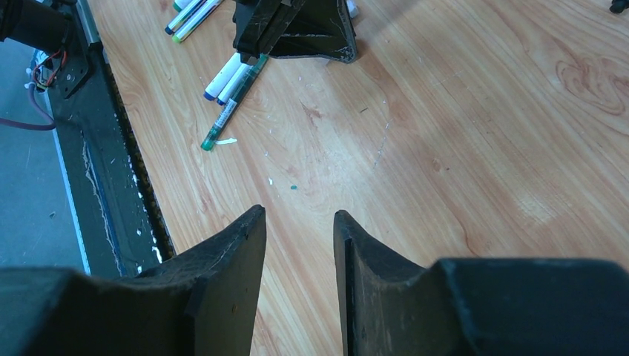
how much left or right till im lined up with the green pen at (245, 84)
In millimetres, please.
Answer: 58 millimetres left, approximately.
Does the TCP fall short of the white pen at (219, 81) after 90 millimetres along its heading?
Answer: yes
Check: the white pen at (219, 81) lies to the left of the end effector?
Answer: yes
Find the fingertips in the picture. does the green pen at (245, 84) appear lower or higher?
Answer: In the picture, the green pen at (245, 84) appears higher than the fingertips.
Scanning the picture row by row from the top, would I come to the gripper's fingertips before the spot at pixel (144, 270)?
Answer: Yes.
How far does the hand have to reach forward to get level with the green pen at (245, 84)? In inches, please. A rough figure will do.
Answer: Roughly 7 inches.
